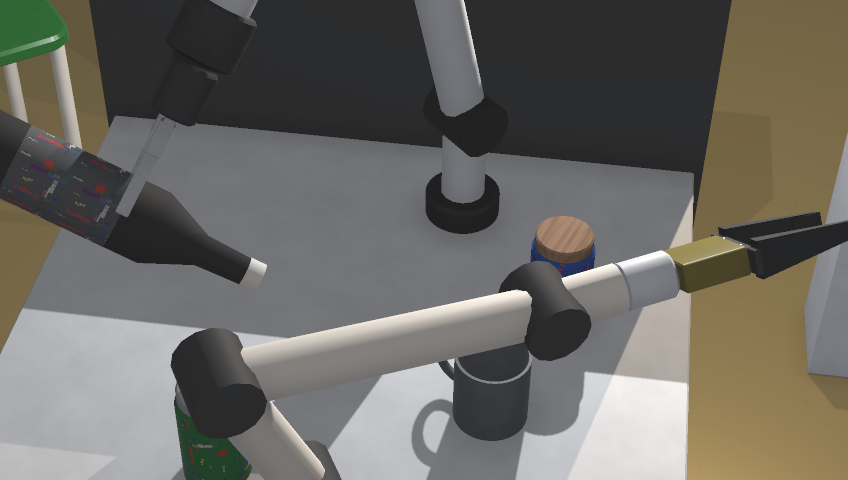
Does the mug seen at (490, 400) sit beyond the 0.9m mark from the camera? Yes
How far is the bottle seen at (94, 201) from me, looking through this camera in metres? The camera is 1.46m from the bottle seen at (94, 201).
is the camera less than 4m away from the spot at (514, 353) Yes
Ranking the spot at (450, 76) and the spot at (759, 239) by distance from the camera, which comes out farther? The spot at (450, 76) lies farther out.
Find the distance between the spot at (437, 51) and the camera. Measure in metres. Its depth is about 1.63m.
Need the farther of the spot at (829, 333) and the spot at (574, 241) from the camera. It's the spot at (829, 333).
